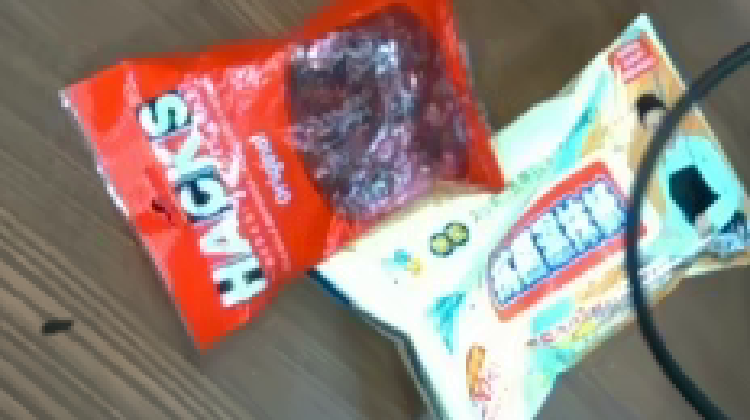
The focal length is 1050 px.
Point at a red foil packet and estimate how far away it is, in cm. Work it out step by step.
Location: (273, 140)
Endpoints: (130, 221), (463, 48)
Apparent size = sqrt((463 - 130)^2 + (221 - 48)^2) = 375 px
Actual size: about 15.6 cm
Distance from the camera = focal length * actual size / apparent size = 1050 * 15.6 / 375 = 43.7 cm
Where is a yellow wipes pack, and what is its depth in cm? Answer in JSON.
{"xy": [486, 276], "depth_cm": 46.3}
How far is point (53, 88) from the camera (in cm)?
40.2
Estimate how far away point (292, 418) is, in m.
0.461
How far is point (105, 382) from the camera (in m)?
0.422
